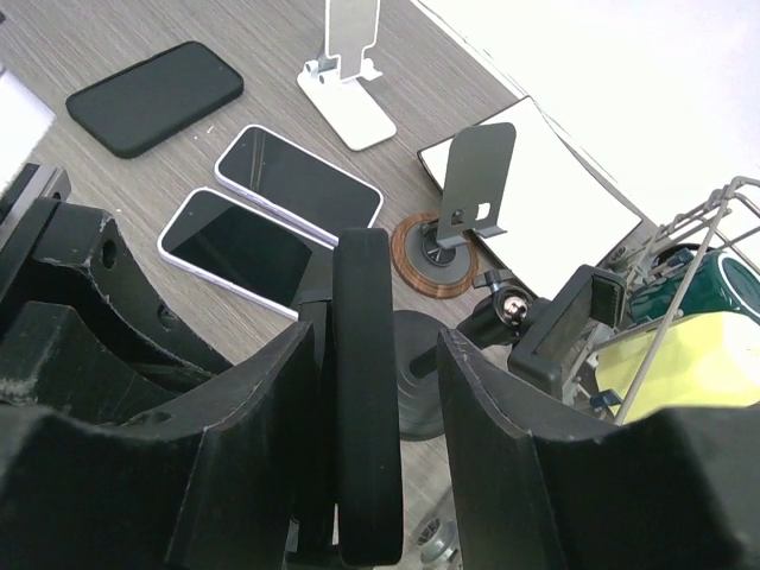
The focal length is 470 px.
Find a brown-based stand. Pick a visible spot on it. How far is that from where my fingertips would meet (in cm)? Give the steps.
Where the fingertips would meet: at (373, 340), depth ≈ 14.9 cm
Brown-based stand: at (447, 278), depth ≈ 44.7 cm
Forward = object depth - fingertip depth = 44.7 - 14.9 = 29.8 cm
Right of the fingertips ≈ 6.5 cm
Down from the fingertips ≈ -2.4 cm
Total distance = sqrt(forward^2 + right^2 + down^2) = sqrt(29.8^2 + 6.5^2 + (-2.4)^2) = 30.6 cm
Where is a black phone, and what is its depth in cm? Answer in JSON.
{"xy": [140, 106], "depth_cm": 41.6}
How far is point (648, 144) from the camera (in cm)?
59.4
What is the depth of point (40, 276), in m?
0.110
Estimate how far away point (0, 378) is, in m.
0.092
